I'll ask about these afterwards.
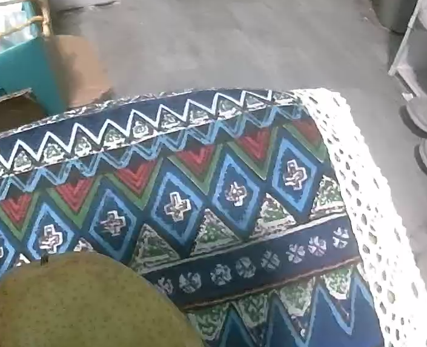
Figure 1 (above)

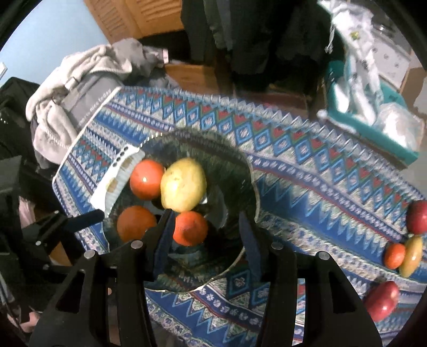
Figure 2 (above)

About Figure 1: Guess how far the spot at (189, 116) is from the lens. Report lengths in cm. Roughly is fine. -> 22 centimeters
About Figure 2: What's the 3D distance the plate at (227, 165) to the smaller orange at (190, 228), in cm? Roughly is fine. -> 10 centimeters
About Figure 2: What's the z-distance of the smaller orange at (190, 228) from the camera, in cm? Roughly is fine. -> 19 centimeters
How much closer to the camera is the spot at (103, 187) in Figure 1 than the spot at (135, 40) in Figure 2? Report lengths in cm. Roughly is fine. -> 34 centimeters
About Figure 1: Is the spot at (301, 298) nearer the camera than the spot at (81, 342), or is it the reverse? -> The spot at (81, 342)
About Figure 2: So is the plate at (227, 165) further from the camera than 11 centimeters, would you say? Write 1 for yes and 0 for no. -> 1
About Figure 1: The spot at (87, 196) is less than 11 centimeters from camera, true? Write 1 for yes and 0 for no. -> 0
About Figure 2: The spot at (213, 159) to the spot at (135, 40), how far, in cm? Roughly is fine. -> 77 centimeters
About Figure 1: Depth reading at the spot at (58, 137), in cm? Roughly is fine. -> 21 centimeters
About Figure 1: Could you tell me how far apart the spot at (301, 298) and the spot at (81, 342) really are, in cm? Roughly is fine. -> 14 centimeters
